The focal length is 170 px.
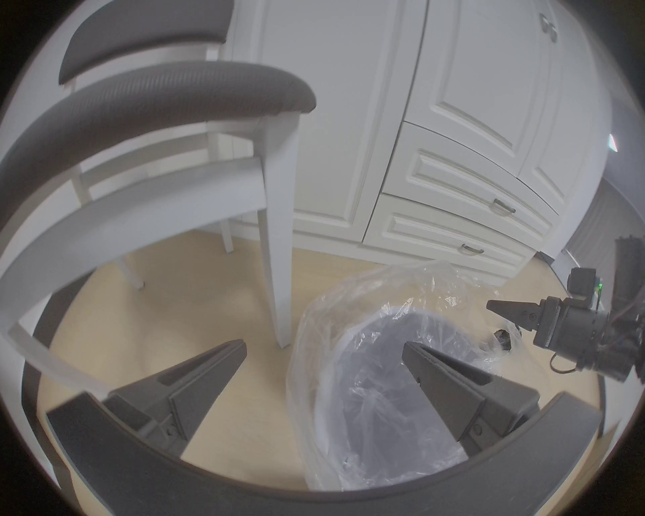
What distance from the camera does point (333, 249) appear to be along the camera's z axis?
23.37 inches

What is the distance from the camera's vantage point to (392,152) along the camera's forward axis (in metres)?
0.356

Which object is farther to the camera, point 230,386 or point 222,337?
point 222,337

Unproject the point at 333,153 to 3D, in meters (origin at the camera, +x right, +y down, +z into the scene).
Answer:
(0.027, -0.250, 0.376)

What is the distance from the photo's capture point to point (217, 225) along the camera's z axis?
593 mm

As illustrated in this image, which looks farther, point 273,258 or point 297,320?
point 297,320

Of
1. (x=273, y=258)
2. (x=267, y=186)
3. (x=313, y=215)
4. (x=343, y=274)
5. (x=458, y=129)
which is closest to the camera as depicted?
(x=267, y=186)

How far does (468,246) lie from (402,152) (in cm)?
40.0

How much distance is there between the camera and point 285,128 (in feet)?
0.308

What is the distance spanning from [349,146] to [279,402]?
0.574 meters

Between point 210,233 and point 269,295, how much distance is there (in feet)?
1.797

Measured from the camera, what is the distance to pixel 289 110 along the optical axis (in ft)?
0.243

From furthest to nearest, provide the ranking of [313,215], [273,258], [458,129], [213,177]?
[313,215], [458,129], [273,258], [213,177]

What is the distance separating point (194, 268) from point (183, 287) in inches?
3.07

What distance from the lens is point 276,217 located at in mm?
138

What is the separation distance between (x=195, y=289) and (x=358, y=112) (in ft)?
2.012

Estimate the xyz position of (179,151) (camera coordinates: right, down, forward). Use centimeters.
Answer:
(-31.5, -23.8, 27.6)

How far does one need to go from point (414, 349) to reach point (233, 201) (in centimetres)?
14.3

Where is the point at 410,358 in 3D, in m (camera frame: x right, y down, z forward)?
(0.049, 0.056, 0.083)

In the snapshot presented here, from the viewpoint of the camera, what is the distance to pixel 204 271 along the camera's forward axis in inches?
18.92

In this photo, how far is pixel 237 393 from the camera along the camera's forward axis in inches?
10.91

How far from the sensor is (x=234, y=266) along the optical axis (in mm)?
515

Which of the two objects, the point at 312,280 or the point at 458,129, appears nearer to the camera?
the point at 458,129
